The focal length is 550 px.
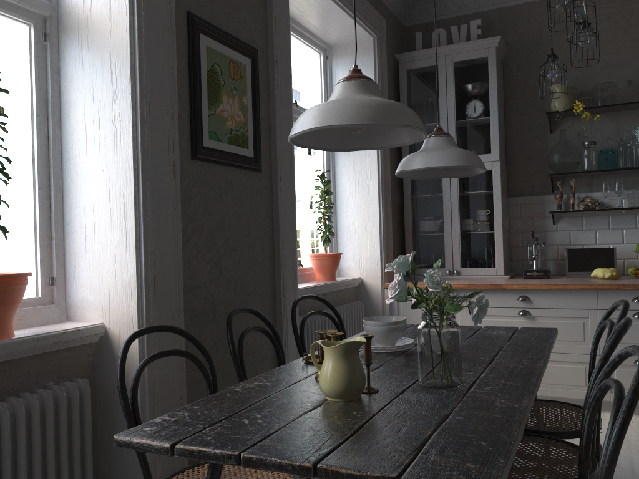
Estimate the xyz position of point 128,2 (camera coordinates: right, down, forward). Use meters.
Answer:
(-0.78, -0.86, 2.00)

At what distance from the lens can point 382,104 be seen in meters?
1.36

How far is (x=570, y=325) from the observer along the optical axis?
3719 millimetres

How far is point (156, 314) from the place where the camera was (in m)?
2.04

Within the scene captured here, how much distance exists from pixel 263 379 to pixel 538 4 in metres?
4.12

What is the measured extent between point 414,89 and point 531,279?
1824mm

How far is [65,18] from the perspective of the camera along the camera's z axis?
213cm

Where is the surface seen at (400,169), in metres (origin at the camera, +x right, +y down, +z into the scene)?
(0.23, -0.28, 2.25)

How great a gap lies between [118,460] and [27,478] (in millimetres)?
336

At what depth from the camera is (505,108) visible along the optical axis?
4708 mm

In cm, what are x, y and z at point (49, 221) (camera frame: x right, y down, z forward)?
(-113, -7, 213)

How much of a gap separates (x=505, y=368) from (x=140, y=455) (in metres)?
1.20

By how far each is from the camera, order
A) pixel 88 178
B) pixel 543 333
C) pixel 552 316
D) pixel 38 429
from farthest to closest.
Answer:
pixel 552 316 > pixel 543 333 > pixel 88 178 > pixel 38 429

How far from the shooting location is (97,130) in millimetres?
2070

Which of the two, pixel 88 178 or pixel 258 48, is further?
pixel 258 48

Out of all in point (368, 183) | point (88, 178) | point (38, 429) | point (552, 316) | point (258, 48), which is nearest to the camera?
point (38, 429)

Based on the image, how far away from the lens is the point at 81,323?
2060mm

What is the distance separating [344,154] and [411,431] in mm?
3311

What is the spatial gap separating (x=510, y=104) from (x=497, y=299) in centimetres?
178

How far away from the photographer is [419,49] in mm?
4722

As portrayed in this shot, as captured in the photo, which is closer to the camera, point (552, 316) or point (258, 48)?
point (258, 48)

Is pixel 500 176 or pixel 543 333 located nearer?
pixel 543 333

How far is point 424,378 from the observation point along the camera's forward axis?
1.66 meters
